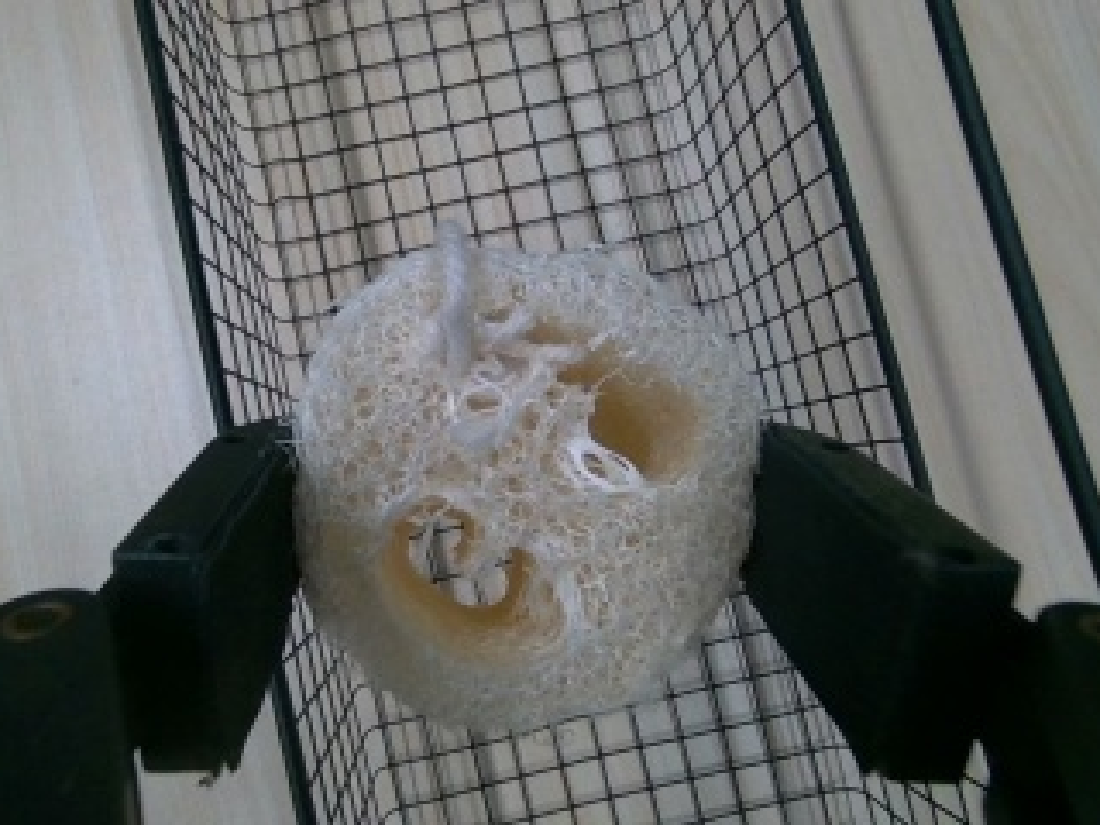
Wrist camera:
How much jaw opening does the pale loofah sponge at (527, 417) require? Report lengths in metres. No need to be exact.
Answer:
Somewhere near 0.06 metres.
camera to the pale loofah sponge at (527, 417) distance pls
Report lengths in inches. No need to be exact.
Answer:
I'd say 3 inches.
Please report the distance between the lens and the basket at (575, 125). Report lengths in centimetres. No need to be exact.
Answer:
Depth: 25 centimetres.
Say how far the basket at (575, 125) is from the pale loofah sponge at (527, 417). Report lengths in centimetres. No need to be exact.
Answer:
Looks like 19 centimetres.
